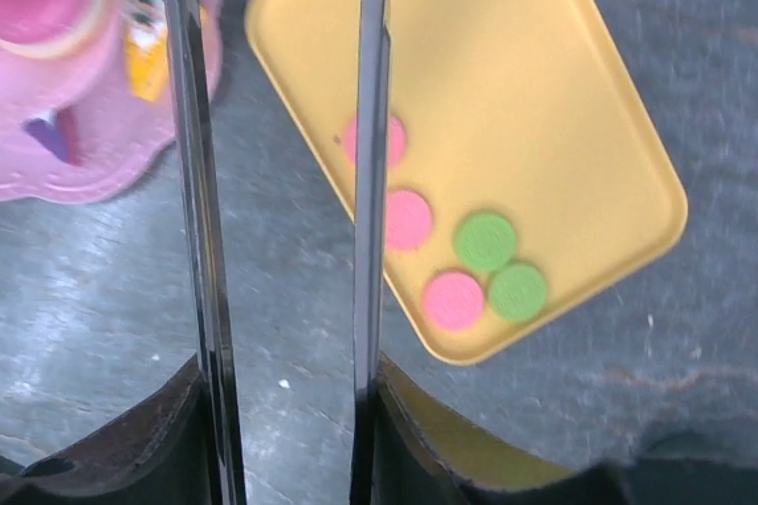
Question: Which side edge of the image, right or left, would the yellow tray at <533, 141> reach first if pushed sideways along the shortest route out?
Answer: Right

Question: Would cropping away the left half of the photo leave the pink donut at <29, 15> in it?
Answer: No

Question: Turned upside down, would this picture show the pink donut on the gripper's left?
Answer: No

